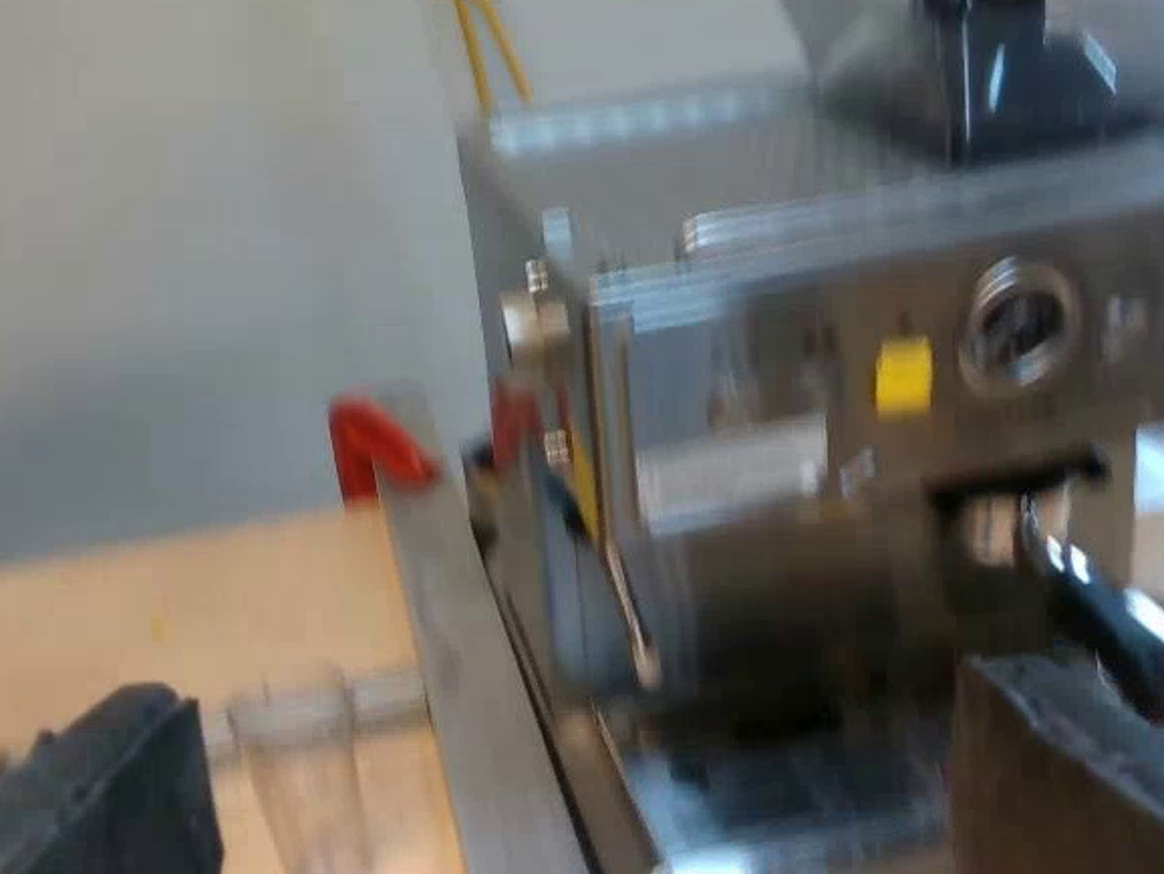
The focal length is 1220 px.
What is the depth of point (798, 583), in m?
0.601
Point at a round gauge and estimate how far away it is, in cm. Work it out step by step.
Position in the image: (1024, 323)
Edge pixels: (1006, 392), (1038, 265)
Span in the image = √((1038 - 1006)² + (392 - 265)²) = 131 px
Actual span ≈ 4.6 cm
Distance from the camera = focal length · actual span / span in the image = 1220 · 4.6 / 131 = 42.8 cm
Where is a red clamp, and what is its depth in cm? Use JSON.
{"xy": [369, 440], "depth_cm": 85.0}
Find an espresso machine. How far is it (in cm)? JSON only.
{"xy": [834, 333], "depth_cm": 40.5}
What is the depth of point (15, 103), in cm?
117.8
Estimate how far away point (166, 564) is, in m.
0.855
